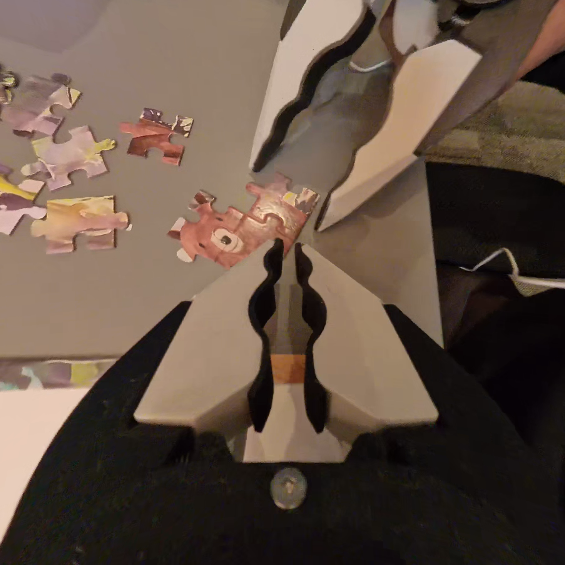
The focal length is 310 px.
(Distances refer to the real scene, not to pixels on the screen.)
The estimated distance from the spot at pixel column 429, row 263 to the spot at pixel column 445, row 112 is 8.6 centimeters.
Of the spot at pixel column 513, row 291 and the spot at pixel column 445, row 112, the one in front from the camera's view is the spot at pixel column 445, row 112.
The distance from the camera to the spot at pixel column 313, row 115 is 20.2 centimeters.
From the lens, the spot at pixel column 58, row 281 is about 16.5 centimeters away.
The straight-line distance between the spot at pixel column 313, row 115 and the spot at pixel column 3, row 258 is 19.4 centimeters.
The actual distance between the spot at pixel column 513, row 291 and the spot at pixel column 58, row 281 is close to 33.9 centimeters.
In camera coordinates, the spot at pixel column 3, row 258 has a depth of 16.5 centimeters.
